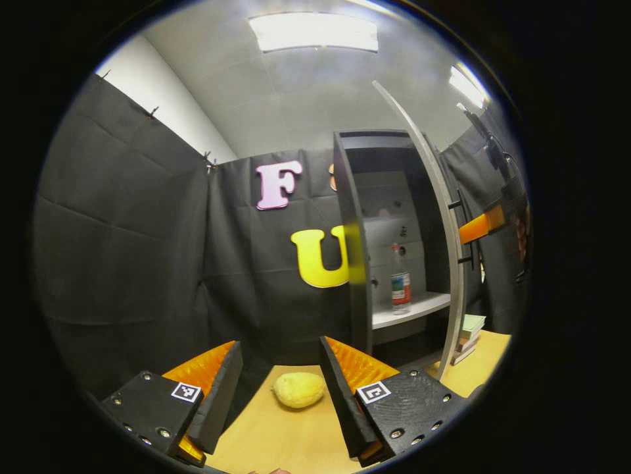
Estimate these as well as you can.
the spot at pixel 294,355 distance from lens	34.4 inches
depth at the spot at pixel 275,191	43.1 inches
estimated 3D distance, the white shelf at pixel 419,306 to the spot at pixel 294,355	25.5 inches
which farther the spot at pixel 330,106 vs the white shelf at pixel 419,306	the spot at pixel 330,106
